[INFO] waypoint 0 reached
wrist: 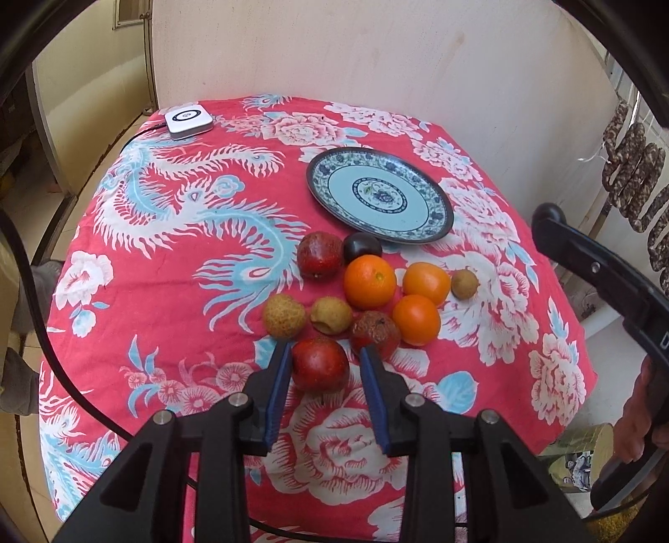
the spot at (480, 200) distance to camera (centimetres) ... 29
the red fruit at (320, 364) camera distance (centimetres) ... 12
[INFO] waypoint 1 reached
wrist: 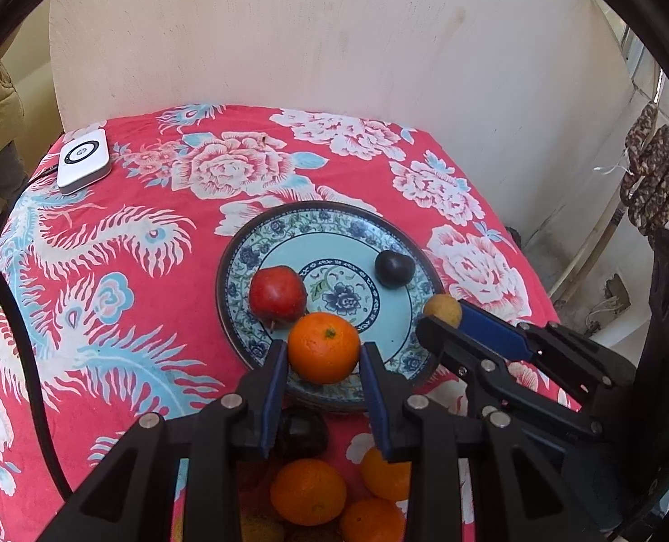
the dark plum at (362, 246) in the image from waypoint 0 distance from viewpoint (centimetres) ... 17
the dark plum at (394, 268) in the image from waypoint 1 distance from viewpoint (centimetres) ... 18
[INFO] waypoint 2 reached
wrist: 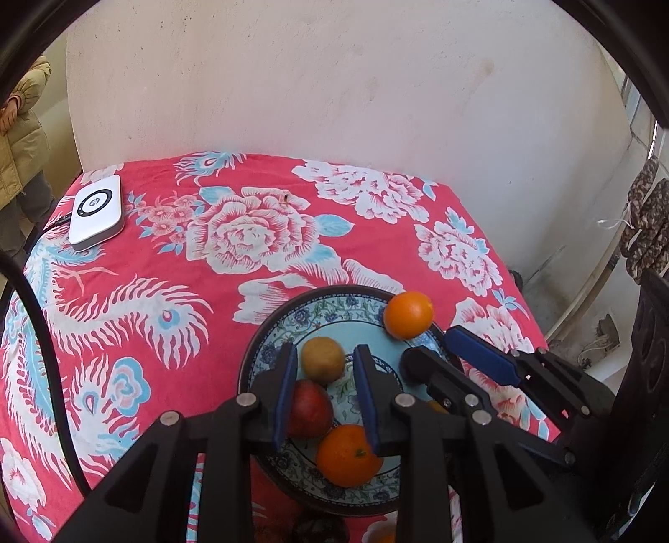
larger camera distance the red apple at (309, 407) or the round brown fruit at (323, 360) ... round brown fruit
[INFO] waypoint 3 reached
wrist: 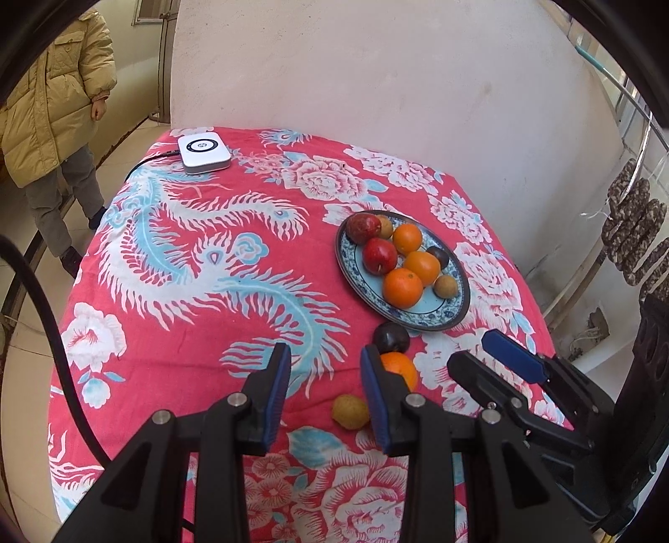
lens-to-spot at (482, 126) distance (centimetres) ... 36
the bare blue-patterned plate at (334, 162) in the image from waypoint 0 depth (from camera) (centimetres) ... 25
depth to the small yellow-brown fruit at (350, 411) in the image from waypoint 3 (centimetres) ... 14
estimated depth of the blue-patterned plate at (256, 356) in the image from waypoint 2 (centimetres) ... 14
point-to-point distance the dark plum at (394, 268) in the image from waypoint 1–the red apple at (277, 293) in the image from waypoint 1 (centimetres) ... 8
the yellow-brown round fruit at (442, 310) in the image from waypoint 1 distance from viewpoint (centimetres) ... 14
